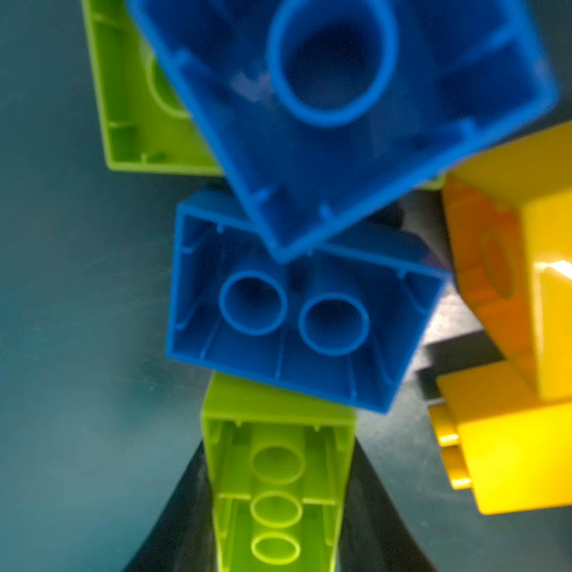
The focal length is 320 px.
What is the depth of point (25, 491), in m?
0.141
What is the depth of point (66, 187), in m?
0.084
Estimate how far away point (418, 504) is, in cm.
11.1
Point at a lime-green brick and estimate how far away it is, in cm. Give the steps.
Pixel: (296, 463)
Edges: (209, 472), (348, 472)
Apparent span = 348 - 209 = 139 px
Actual span: about 3.1 cm
Distance = focal length * actual span / apparent span = 320 * 3.1 / 139 = 7.1 cm
